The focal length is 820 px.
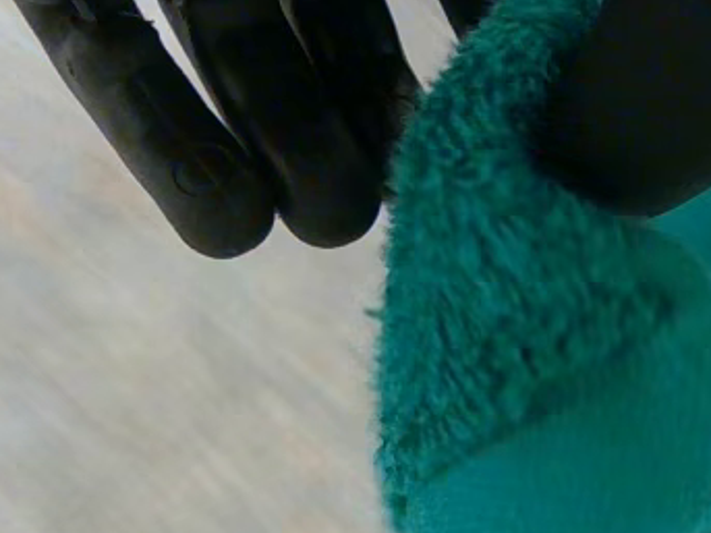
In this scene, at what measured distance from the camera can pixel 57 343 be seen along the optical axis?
1.722 ft

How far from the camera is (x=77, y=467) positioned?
1.719 feet

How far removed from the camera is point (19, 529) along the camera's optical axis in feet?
1.706

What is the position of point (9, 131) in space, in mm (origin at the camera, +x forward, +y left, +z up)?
(526, 216, 85)

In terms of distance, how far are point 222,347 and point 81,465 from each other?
0.113 metres

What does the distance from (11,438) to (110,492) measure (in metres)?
0.069

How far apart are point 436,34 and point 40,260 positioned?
298 millimetres

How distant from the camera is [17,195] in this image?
525mm

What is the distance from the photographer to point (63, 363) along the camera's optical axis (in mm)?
525

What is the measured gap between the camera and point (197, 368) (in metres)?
0.532

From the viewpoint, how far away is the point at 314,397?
0.538m

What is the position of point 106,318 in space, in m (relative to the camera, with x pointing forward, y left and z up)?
(0.528, 0.156, -0.033)

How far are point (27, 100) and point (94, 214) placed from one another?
0.271 ft

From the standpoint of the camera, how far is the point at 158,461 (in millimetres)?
528

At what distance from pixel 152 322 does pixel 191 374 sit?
4.2 centimetres

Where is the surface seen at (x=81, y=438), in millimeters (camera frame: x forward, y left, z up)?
(525, 171, -108)

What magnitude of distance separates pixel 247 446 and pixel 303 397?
48 millimetres

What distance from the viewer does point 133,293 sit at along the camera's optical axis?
530mm
